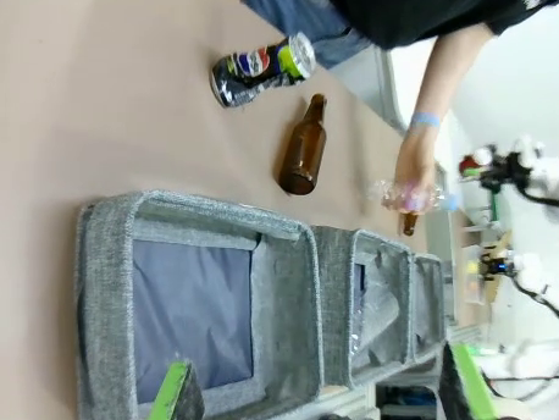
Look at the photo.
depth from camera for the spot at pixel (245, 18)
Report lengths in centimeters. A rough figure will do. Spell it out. Sixty-five centimetres
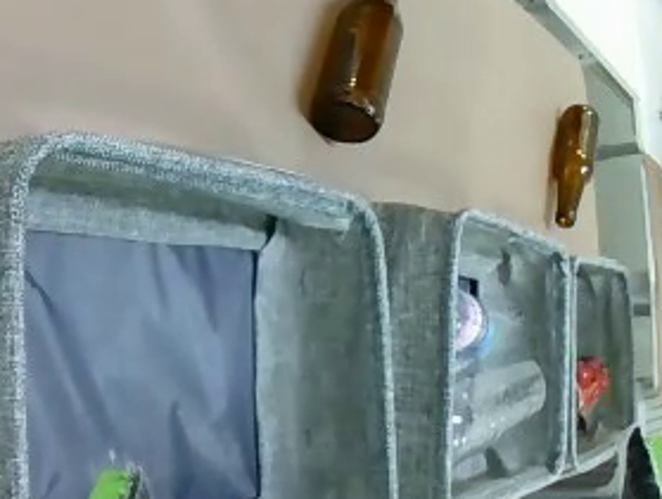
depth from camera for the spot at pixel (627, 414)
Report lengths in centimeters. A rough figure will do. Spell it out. One hundred seven centimetres
